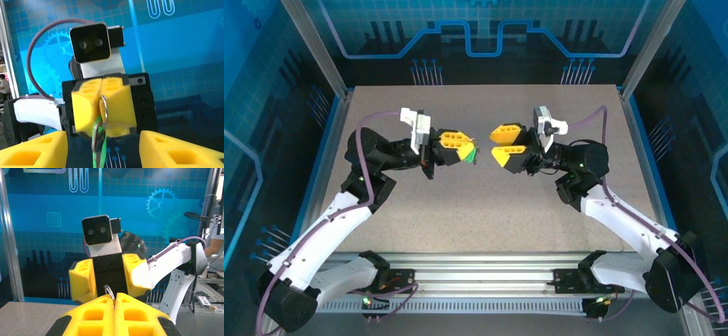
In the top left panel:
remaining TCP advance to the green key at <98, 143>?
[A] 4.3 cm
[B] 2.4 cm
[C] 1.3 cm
B
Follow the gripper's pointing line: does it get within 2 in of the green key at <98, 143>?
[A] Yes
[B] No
A
